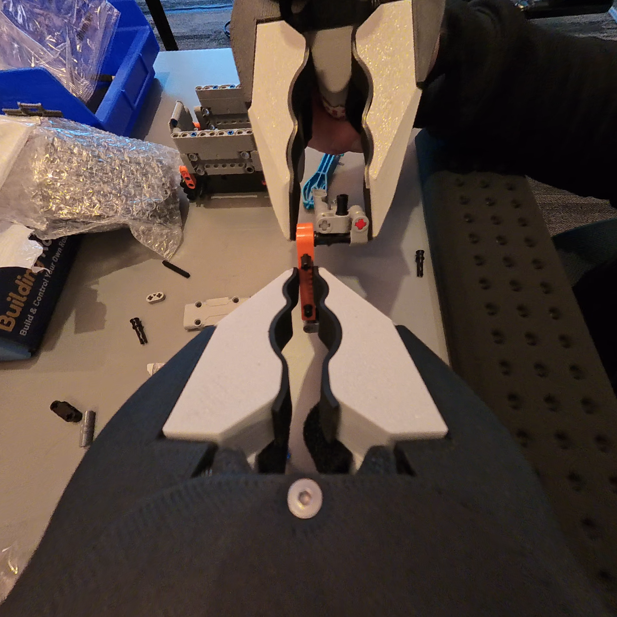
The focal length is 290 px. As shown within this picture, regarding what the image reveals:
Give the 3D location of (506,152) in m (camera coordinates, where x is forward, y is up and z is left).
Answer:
(0.260, 0.145, -0.183)

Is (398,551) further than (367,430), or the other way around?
(367,430)

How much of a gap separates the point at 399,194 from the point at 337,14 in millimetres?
180

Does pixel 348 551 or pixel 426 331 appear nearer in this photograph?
pixel 348 551

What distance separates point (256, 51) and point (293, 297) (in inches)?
4.67

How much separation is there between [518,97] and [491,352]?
0.204 metres

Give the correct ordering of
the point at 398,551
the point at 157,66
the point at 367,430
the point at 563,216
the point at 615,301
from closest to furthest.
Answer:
1. the point at 398,551
2. the point at 367,430
3. the point at 615,301
4. the point at 157,66
5. the point at 563,216

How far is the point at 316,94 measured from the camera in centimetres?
16.6

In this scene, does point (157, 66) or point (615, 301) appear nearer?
point (615, 301)

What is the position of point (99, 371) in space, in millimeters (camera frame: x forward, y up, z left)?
(233, -51, 169)

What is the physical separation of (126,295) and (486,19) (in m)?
0.357

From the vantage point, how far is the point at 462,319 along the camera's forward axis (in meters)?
0.218

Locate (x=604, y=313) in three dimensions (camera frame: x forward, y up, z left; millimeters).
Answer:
(236, -4, -244)

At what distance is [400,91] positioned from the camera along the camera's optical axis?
0.392ft

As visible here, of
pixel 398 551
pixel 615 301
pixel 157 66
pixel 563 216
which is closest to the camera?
pixel 398 551

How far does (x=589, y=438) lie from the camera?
0.178 metres

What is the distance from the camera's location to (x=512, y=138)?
246 mm

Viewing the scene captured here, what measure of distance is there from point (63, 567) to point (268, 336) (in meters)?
0.060

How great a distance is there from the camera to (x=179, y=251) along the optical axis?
0.913 ft

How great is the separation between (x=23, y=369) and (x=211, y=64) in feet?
1.504

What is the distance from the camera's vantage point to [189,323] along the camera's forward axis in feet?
0.779

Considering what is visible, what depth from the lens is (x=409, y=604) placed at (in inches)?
1.57

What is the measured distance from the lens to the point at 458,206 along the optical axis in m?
0.255
